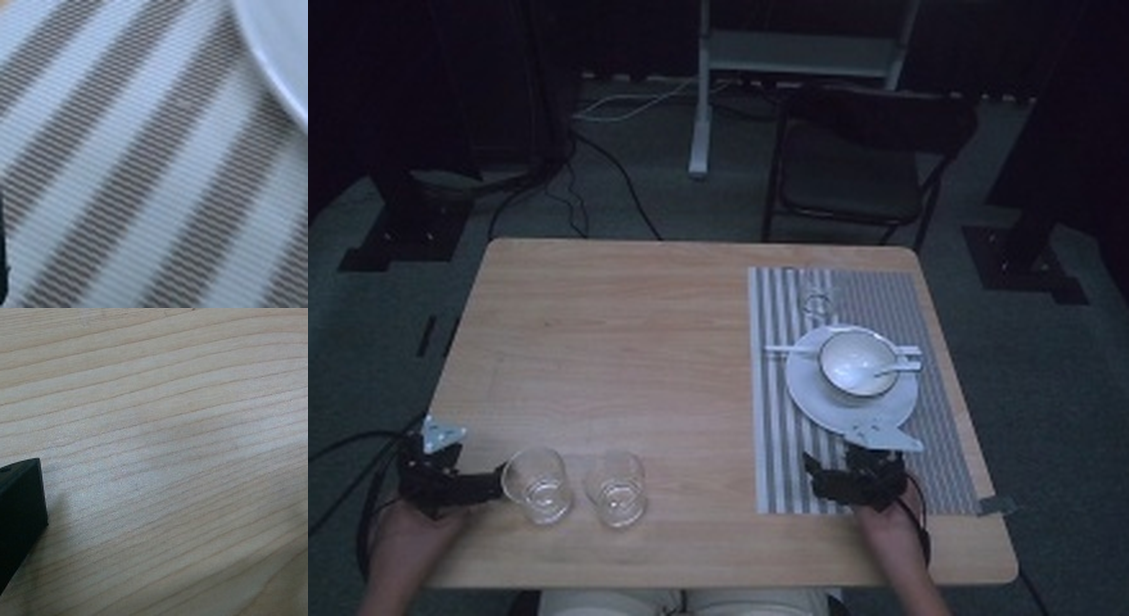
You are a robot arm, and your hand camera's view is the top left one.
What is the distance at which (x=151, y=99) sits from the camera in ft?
0.520

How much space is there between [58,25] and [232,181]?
7.2cm

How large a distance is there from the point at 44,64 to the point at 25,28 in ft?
0.052

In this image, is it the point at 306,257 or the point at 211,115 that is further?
the point at 211,115

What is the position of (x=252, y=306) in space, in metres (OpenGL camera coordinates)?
(0.021, -0.032, -0.124)

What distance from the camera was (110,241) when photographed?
0.442 feet

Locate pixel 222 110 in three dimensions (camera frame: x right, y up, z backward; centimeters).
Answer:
(1.8, 1.1, -15.5)

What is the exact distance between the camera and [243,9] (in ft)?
0.493

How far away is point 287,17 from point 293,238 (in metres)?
0.060

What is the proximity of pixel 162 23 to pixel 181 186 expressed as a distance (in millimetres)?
57

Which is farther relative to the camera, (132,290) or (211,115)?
(211,115)

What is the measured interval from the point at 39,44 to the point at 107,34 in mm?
20

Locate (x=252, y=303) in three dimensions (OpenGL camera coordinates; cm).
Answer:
(2.1, -3.2, -12.5)

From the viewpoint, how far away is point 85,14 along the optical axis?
0.584ft

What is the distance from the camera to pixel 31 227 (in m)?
0.138

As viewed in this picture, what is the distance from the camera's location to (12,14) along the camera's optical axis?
0.588 feet

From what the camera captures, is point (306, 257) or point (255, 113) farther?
point (255, 113)

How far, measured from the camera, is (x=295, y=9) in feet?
0.528

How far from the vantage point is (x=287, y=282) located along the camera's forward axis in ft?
0.418

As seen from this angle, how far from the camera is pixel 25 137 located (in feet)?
0.500

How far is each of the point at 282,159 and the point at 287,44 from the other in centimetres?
2.9
